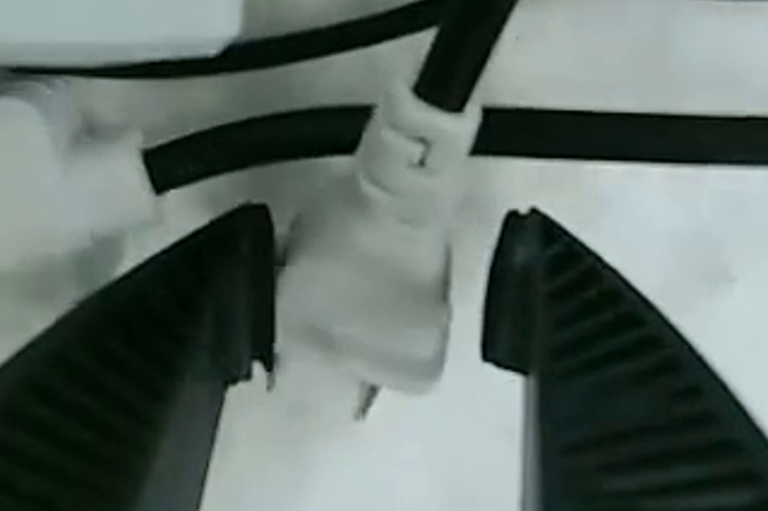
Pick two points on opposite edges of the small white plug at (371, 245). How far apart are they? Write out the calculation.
True size ≈ 1.9 cm
Edges: (290, 234), (451, 256)
Size in pixels = √((451 − 290)² + (256 − 234)²) = 162 px
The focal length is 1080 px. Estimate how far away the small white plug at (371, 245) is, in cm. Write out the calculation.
Distance from the camera = focal length × true size ÷ size in pixels = 1080 × 1.9 ÷ 162 = 12.7 cm
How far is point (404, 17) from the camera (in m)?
0.12
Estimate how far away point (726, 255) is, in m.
0.13
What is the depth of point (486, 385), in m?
0.14
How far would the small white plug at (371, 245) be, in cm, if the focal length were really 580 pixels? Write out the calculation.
Distance from the camera = focal length × true size ÷ size in pixels = 580 × 1.9 ÷ 162 = 6.8 cm
